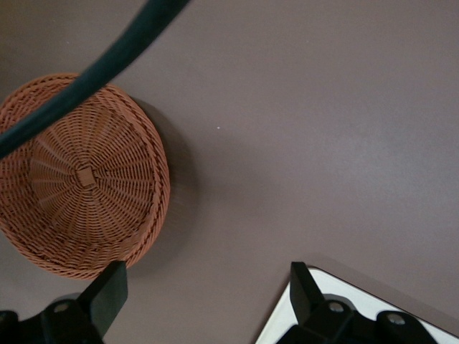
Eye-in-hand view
- the tray near [340, 287] lateral side relative to the gripper: right
- the basket near [82, 175] L-R distance from jaws: left: 21 centimetres
- forward gripper travel left to the basket near [82, 175]: 27 centimetres
- gripper advance to level with the tray near [340, 287]: 21 centimetres
